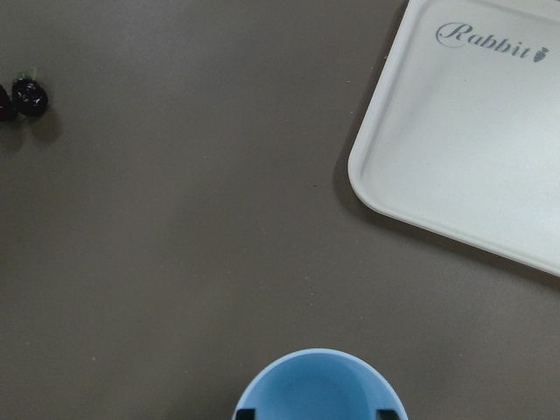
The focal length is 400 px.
Query: camera to the point at (500, 132) distance pls
Answer in a sentence.
Result: The distance from the camera to the point at (500, 132) is 30.0 centimetres.
Query: what depth is the point at (386, 15) at
Answer in a sentence.
Result: The point at (386, 15) is at a depth of 33.9 centimetres.
Query: Looking at this photo, what's the depth of the point at (396, 129)? Answer in a sentence.
Result: The depth of the point at (396, 129) is 30.4 centimetres.
Query: Estimate depth: the point at (286, 48). Answer in a sentence.
Result: In camera coordinates, the point at (286, 48) has a depth of 33.2 centimetres.
Query: What is the true 3D distance from the point at (291, 278) to the point at (386, 15)? Answer in a sentence.
Result: The direct distance between the point at (291, 278) and the point at (386, 15) works out to 23.4 centimetres.
Query: Camera distance of the point at (241, 79)? Answer in a sentence.
Result: Seen from the camera, the point at (241, 79) lies at a depth of 32.4 centimetres.
Query: What distance is the point at (383, 28) from the camera at? Answer in a sentence.
Result: Relative to the camera, the point at (383, 28) sits at a depth of 33.5 centimetres.
Query: Depth estimate for the point at (291, 278), please. Answer in a sentence.
Result: Relative to the camera, the point at (291, 278) sits at a depth of 27.2 centimetres.
